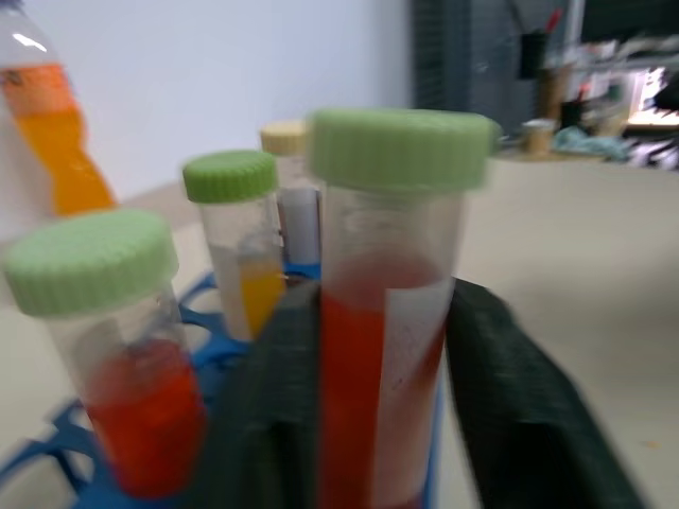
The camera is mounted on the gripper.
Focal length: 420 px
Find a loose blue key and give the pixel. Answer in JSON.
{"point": null}
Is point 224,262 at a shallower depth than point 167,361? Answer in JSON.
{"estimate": false}
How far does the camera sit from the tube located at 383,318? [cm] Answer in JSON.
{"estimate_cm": 8}
